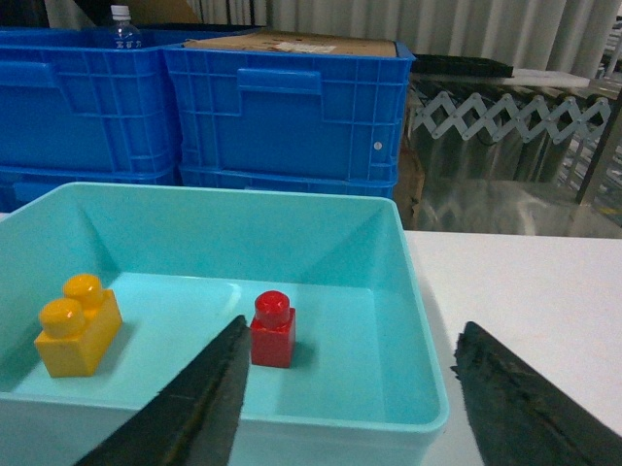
### Which is farther out, the yellow-orange two-stud brick at (76,326) or the spot at pixel (155,155)?
the spot at pixel (155,155)

### Answer this for the image: the metal scissor gate at (506,120) closer to the camera than the red block at (274,330)?
no

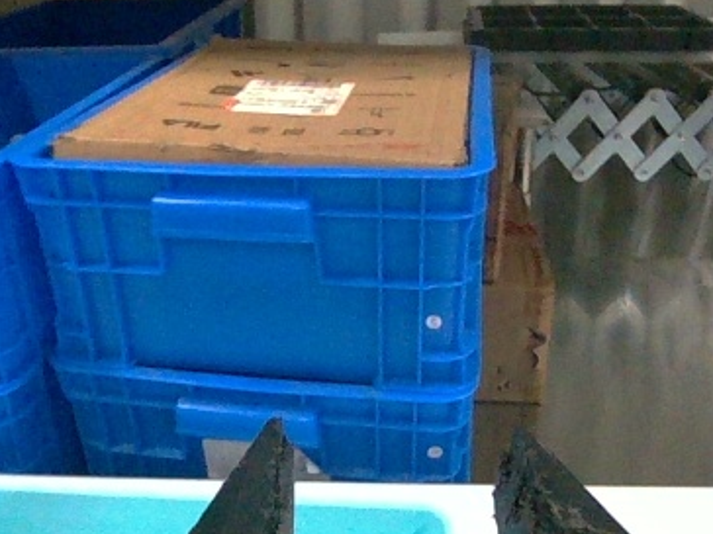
### Which is farther out, the spot at pixel (24,114) or the spot at pixel (398,204)?
the spot at pixel (24,114)

### Answer this for the image: the spot at pixel (390,177) closer to the camera than the spot at pixel (527,327)?
yes

